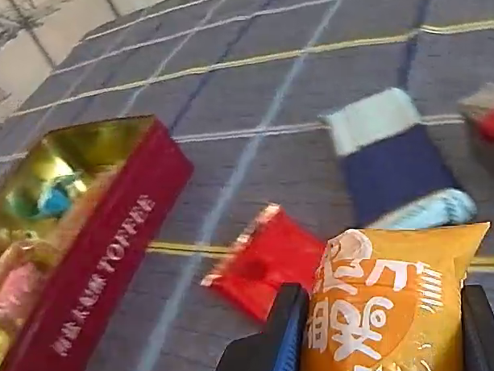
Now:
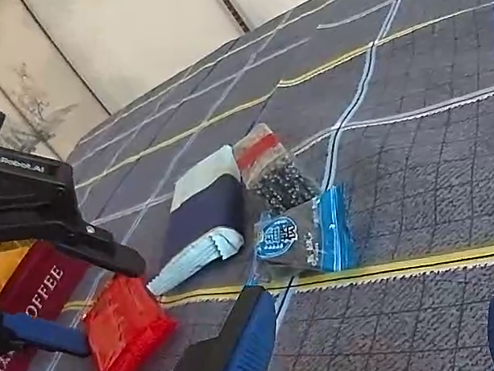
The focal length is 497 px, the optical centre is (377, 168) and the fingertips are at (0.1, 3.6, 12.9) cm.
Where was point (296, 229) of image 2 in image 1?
out of view
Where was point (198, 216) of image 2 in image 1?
[404, 169]
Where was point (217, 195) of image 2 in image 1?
[420, 148]
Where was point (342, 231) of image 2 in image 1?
out of view
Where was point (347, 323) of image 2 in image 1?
out of view
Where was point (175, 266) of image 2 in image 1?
[397, 226]
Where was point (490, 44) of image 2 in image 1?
out of view
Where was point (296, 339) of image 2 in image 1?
out of view
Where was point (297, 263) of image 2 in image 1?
out of view
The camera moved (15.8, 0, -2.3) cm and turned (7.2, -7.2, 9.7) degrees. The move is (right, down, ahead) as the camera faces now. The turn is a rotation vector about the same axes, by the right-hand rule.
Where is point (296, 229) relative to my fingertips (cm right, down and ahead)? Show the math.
Match in image 1: out of view, so can't triangulate
Estimated depth ~ 21.2 cm
Right of the camera = (x - centre x) * depth / focal length = (296 - 377) * 21.2 / 497 = -3.5 cm
Down from the camera = (y - centre y) * depth / focal length = (229 - 168) * 21.2 / 497 = 2.6 cm
Offset = (right, down, depth) - fingertips = (-3.5, 2.6, 21.2) - (0.1, 3.6, 12.9) = (-3.6, -1.0, 8.3) cm
Between the fingers? no
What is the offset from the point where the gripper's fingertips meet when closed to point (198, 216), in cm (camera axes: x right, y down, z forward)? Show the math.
Match in image 1: (404, 169)
Lens distortion: small
Without the rotation = (404, 169) rotated by (-7.2, 7.2, -9.7) degrees = (473, 222)
Shift in x = 473 - 198 = 275 px
Pixels from centre = 473 - 377 = 96 px
Depth = (focal length * move right - pixels from centre * move ahead) / shift = (497 * 15.8 - 96 * (-2.3)) / 275 = (7852.6 - (-220.8)) / 275 = 8073.4 / 275 = 29.4 cm
Right of the camera ~ -11.1 cm
Down from the camera ~ 3.0 cm
Offset = (right, down, depth) - fingertips = (-11.1, 3.0, 29.4) - (0.1, 3.6, 12.9) = (-11.2, -0.6, 16.5) cm
Between the fingers? no
